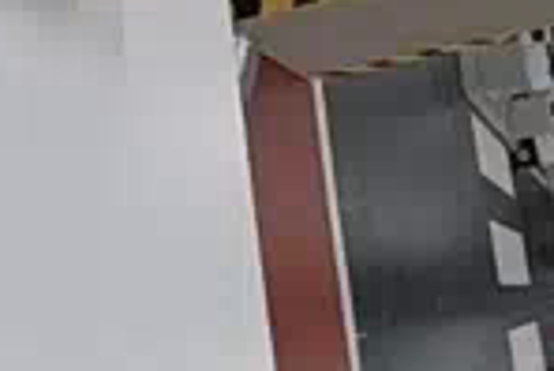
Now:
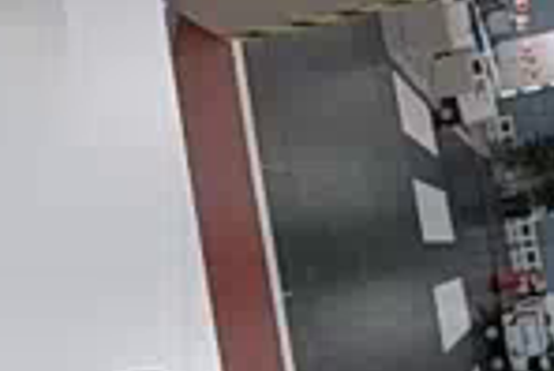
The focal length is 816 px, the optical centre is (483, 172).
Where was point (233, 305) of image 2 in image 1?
[307, 345]
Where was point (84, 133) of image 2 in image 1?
[137, 167]
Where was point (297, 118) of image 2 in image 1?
[375, 157]
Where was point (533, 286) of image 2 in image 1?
out of view
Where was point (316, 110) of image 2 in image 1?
[394, 150]
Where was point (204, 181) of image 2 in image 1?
[281, 220]
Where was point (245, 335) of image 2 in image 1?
out of view
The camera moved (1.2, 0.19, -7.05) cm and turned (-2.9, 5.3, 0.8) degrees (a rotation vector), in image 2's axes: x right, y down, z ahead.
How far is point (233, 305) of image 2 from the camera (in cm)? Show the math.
In image 1: (307, 345)
Lens distortion: small
With the camera's turn undone = (307, 345) rotated by (2.9, -5.3, -0.8) degrees = (230, 309)
Disparity in y = 309 − 305 = 4 px, too small to triangulate
Estimated depth ≈ 280.7 cm
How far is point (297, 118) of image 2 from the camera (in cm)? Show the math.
In image 1: (375, 157)
Lens distortion: small
With the camera's turn undone = (375, 157) rotated by (2.9, -5.3, -0.8) degrees = (296, 117)
Disparity in x = 296 − 297 = -1 px, too small to triangulate
Estimated depth ≈ 399.7 cm
